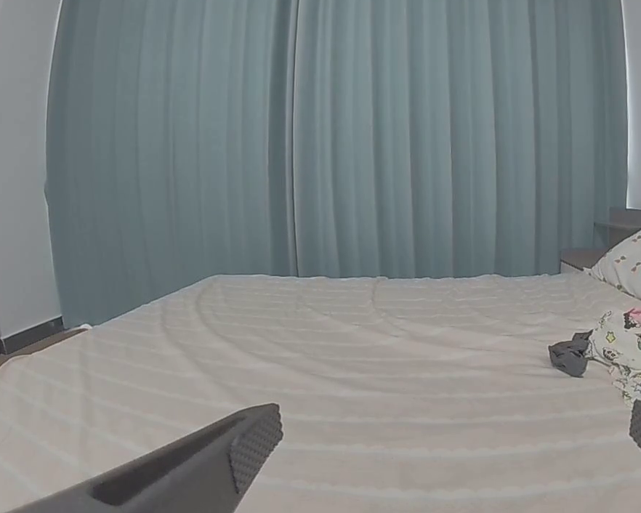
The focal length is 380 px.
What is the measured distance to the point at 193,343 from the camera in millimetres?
973

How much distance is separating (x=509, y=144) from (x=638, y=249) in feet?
2.622

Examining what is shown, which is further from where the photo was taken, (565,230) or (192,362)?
(565,230)

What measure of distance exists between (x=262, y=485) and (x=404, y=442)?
20.1cm

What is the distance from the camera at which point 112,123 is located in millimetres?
2055

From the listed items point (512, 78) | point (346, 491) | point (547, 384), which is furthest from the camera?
point (512, 78)

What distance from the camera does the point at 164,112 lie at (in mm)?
1958

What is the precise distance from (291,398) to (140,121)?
1889 millimetres

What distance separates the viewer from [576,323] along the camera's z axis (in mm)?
790

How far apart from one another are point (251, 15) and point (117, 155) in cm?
104.7

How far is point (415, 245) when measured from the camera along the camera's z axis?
68.62 inches

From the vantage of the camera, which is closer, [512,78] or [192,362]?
[192,362]

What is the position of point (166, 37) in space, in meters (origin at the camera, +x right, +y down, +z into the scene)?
(-0.906, -1.135, 1.895)

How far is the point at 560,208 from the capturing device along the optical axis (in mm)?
1579

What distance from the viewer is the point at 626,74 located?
129.8 centimetres

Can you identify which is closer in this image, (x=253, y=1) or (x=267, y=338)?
(x=267, y=338)

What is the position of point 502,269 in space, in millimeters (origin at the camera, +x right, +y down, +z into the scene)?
(860, 73, 1661)

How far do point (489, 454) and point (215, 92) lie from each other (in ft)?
6.379

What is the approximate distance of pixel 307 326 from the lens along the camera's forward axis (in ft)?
3.401

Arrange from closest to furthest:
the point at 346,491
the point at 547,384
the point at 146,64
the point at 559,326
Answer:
the point at 346,491 < the point at 547,384 < the point at 559,326 < the point at 146,64

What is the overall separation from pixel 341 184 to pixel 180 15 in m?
1.309

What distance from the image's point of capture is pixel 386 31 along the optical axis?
1604mm

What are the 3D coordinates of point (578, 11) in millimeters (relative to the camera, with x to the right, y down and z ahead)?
(1202, -1246, 1328)
